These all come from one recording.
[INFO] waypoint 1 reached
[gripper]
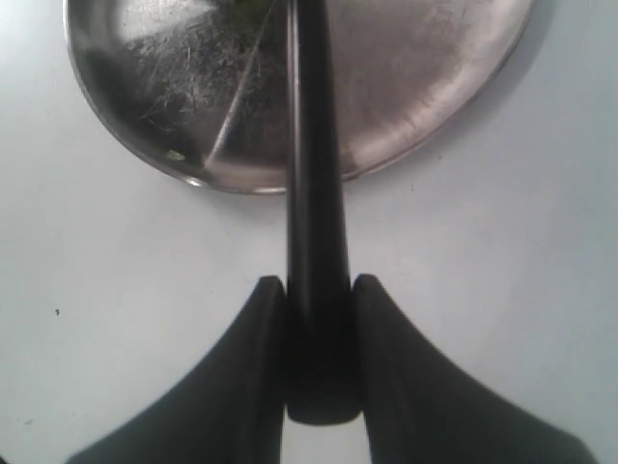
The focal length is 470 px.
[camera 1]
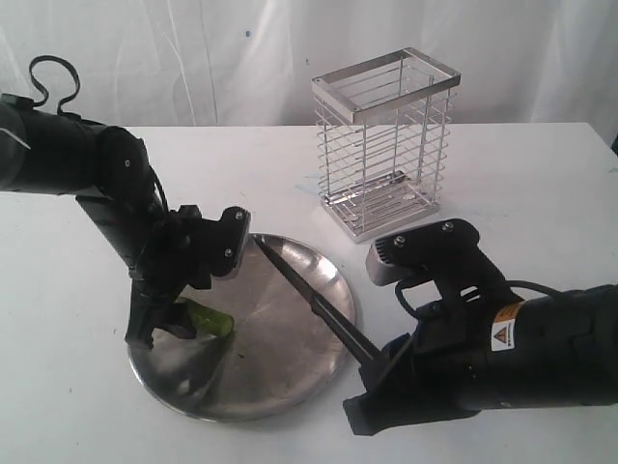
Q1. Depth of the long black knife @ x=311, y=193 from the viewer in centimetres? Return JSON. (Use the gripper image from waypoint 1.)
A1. {"estimate_cm": 12.4}

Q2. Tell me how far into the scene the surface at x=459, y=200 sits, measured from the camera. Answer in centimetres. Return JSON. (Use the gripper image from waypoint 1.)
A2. {"estimate_cm": 22.4}

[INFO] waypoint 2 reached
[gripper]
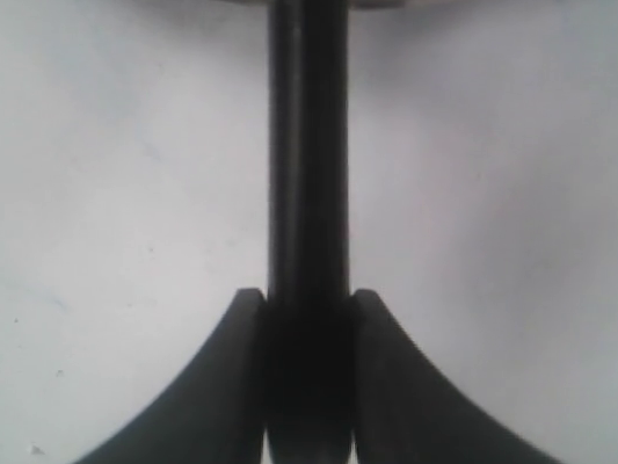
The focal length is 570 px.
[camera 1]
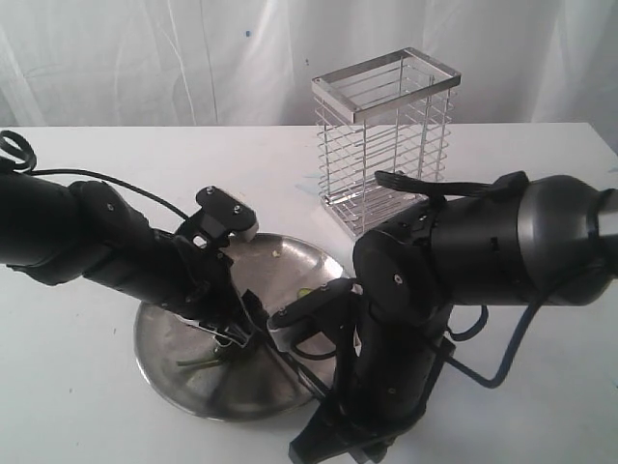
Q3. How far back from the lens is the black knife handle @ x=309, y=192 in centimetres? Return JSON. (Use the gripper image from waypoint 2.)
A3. {"estimate_cm": 10.2}

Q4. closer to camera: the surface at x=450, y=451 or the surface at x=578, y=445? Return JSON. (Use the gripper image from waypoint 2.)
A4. {"estimate": "surface at x=450, y=451"}

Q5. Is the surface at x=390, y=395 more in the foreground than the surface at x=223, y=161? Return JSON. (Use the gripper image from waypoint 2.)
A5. {"estimate": true}

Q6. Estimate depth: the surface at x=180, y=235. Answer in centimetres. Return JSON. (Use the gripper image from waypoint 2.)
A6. {"estimate_cm": 14.2}

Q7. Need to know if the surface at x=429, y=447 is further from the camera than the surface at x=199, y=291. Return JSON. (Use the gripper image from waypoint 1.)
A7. {"estimate": false}

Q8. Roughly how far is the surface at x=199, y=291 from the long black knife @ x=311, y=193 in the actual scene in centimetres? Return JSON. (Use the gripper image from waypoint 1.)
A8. {"estimate_cm": 13.8}

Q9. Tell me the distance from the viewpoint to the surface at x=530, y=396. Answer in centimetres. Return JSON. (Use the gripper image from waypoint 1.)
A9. {"estimate_cm": 20.0}

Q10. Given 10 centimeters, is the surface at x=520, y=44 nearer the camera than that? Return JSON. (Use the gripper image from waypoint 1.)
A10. {"estimate": false}

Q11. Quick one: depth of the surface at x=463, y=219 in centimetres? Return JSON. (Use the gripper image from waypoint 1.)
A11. {"estimate_cm": 22.2}

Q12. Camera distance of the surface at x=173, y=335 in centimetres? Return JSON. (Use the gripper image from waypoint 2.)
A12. {"estimate_cm": 15.4}

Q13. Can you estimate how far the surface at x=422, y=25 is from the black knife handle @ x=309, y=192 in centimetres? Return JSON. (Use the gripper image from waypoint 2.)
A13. {"estimate_cm": 4.7}

